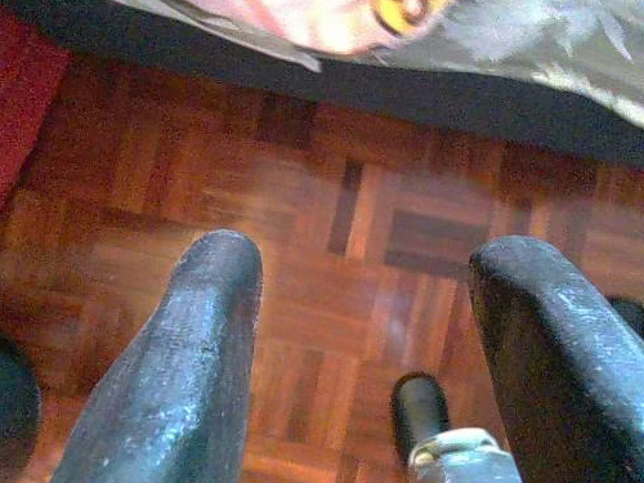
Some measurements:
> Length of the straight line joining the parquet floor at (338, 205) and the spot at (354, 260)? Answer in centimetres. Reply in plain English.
The vector from the parquet floor at (338, 205) to the spot at (354, 260) has a length of 7.6cm.
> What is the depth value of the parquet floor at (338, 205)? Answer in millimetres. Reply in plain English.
The parquet floor at (338, 205) appears at a camera distance of 687mm.
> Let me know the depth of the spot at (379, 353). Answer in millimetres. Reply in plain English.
Looking through the camera, the spot at (379, 353) is about 681mm away.
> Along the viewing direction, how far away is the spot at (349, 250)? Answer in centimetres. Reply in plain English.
The spot at (349, 250) sits 68.6cm from the camera.
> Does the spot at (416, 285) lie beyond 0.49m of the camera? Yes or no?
Yes.
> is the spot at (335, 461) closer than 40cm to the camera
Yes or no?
No.
